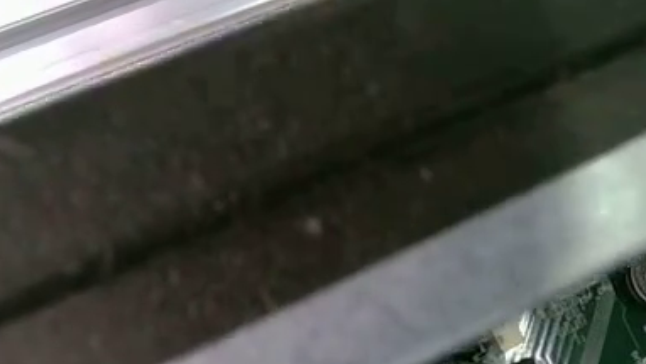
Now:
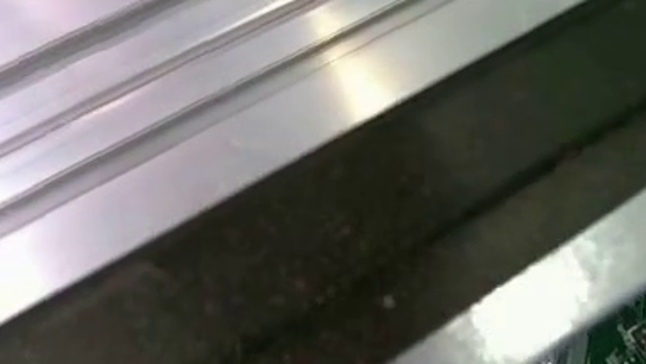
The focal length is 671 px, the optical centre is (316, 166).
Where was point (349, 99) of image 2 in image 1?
hidden
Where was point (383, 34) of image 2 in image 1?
hidden
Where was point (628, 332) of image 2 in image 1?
[643, 360]
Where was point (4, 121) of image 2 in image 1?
[19, 74]
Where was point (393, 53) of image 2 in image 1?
hidden
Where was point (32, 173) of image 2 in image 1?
hidden
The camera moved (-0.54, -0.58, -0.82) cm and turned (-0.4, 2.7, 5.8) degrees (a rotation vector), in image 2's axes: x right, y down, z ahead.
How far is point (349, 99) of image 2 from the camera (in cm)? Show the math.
In image 1: hidden, so can't triangulate
Depth by eye ≈ 22.6 cm
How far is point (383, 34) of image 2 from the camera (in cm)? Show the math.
In image 1: hidden, so can't triangulate
Depth by eye ≈ 23.3 cm
